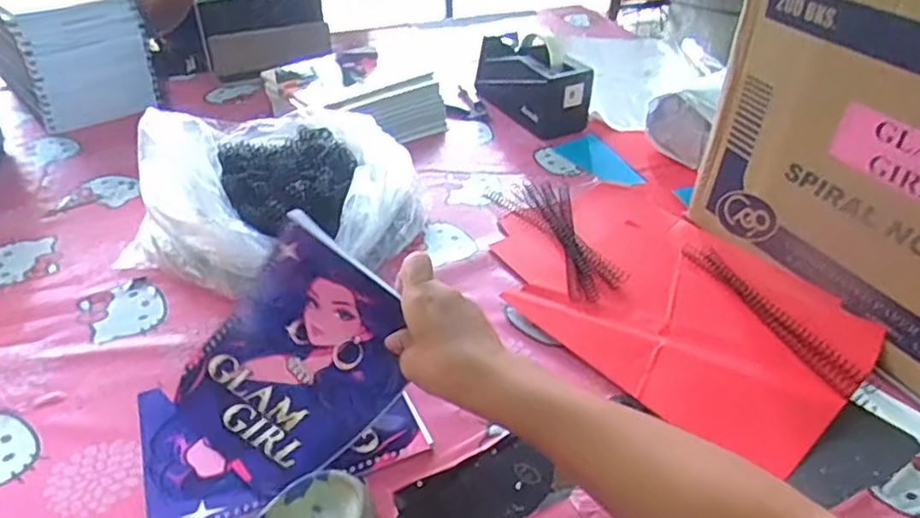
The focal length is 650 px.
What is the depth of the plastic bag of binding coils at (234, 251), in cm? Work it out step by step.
Opposite edges: (141, 199), (421, 199)
Physical size ≈ 29.7 cm
Size in pixels = 421 - 141 = 280 px
Depth = focal length * physical size / size in pixels = 650 * 29.7 / 280 = 68.9 cm
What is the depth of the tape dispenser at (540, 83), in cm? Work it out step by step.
Opposite edges: (480, 53), (588, 117)
Physical size ≈ 18.5 cm
Size in pixels = sqrt((588 - 480)^2 + (117 - 53)^2) = 126 px
Depth = focal length * physical size / size in pixels = 650 * 18.5 / 126 = 95.4 cm
